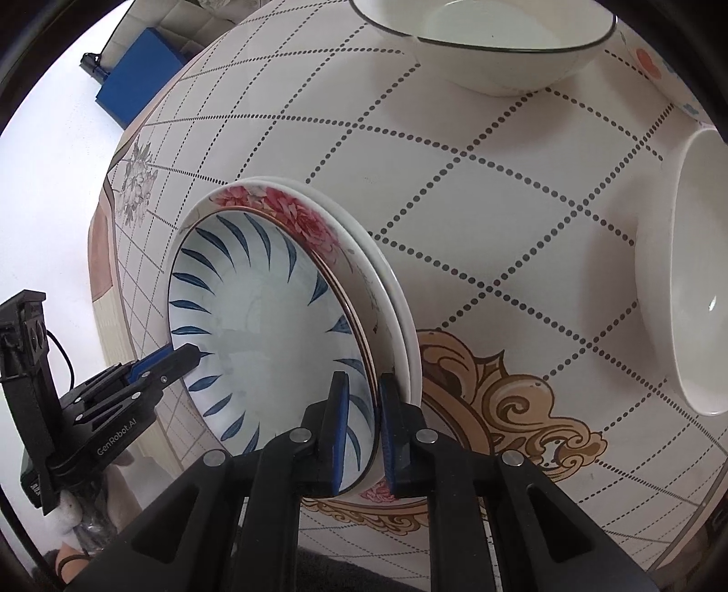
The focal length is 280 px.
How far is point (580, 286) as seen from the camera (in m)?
0.103

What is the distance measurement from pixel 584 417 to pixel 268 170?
24.6cm

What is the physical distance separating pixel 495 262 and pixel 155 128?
0.402 m

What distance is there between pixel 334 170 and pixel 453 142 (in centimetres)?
6.7

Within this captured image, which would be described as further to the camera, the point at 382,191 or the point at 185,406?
the point at 185,406

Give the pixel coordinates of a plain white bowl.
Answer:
[683, 273]

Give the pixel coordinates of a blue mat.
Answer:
(136, 75)

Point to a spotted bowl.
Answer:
(655, 68)

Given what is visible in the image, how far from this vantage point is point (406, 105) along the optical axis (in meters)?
0.119

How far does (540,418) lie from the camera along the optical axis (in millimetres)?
123

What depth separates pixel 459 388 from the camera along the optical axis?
0.141m

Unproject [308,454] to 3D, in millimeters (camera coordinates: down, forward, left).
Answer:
(41, 70, 15)

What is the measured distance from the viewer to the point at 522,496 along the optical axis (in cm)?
4.9

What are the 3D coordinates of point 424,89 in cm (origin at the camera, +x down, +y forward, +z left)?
(-11.6, 11.2, -3.3)

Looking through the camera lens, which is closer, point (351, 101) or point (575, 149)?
point (575, 149)

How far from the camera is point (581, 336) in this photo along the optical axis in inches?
4.22

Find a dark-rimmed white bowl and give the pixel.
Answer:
(482, 41)

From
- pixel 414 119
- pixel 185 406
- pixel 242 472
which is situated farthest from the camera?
pixel 185 406

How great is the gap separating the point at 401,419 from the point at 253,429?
0.149 metres

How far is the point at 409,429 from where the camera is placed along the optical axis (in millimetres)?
81

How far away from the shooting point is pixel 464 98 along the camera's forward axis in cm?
10.5
